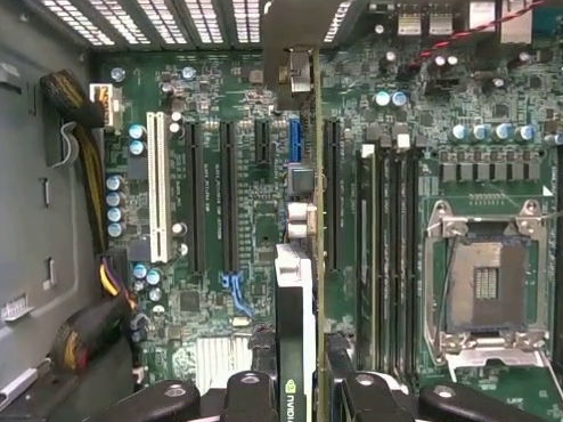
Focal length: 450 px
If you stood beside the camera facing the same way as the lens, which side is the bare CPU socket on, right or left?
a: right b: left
a: right
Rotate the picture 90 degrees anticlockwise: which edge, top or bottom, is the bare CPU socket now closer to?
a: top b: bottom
a: top
